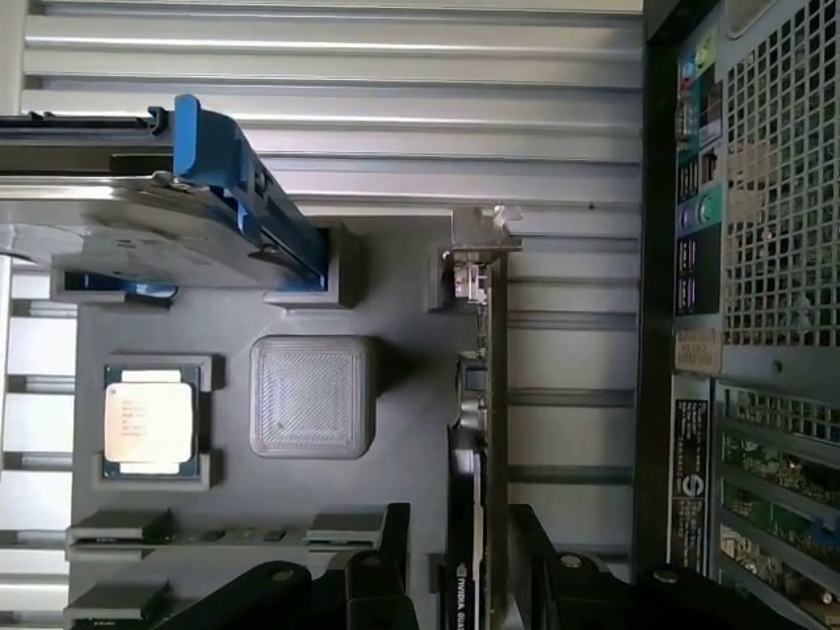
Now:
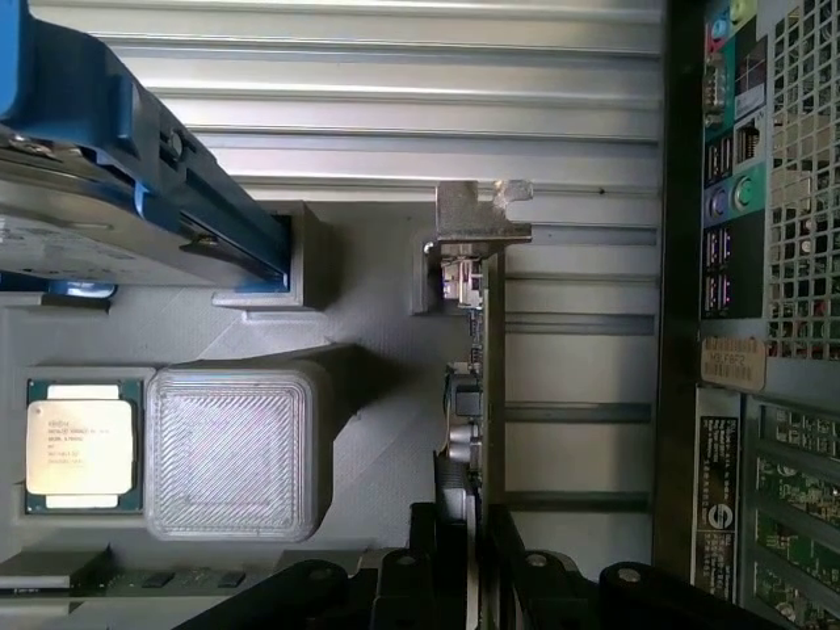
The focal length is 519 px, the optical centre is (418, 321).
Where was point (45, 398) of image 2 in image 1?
[119, 381]
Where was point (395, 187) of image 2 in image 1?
[413, 203]
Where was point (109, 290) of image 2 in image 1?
[171, 291]
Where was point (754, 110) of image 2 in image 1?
[713, 140]
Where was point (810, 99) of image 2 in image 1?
[752, 134]
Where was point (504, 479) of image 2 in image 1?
[507, 454]
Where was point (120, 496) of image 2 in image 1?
[181, 464]
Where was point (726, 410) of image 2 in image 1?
[697, 393]
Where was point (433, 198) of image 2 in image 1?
[448, 216]
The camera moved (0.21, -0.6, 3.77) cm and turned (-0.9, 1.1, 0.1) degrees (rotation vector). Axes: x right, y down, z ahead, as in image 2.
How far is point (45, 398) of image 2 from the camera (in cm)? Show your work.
Match in image 1: (119, 381)
Lens distortion: small
Without the rotation = (119, 381) rotated by (0.9, -1.1, -0.1) degrees = (106, 374)
Shift in x = 106 − 45 = 61 px
Pixels from centre = 106 − 418 = -312 px
Depth = (focal length × move right − pixels from centre × move ahead) ÷ shift = (519 × 0.21 − (-312) × 3.77) ÷ 61 = (108.99 − (-1176.24)) ÷ 61 = 1285.23 ÷ 61 = 21.1 cm
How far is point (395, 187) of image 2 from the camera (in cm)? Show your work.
Match in image 1: (413, 203)
Lens distortion: small
Without the rotation = (413, 203) rotated by (0.9, -1.1, -0.1) degrees = (403, 194)
Shift in x = 403 − 395 = 8 px, too small to triangulate
Estimated depth ≈ 23.1 cm
